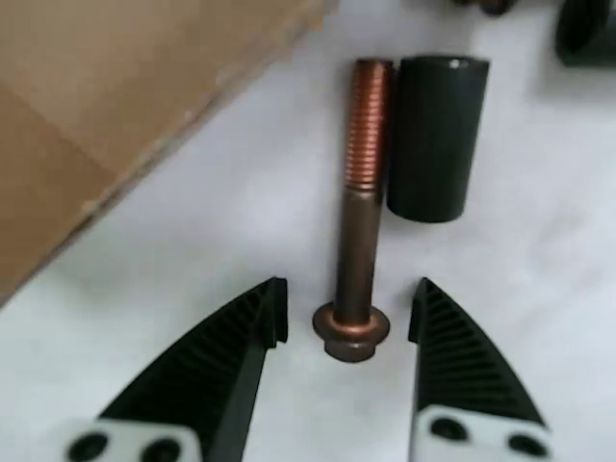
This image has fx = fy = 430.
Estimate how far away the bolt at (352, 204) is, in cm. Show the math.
Real span ≈ 8.3 cm
Edge pixels: (350, 361), (355, 63)
Apparent span = sqrt((355 - 350)^2 + (361 - 63)^2) = 298 px
Distance = focal length * real span / apparent span = 430 * 8.3 / 298 = 12.0 cm
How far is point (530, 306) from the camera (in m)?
0.136
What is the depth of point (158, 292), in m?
0.134
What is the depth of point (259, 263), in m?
0.130
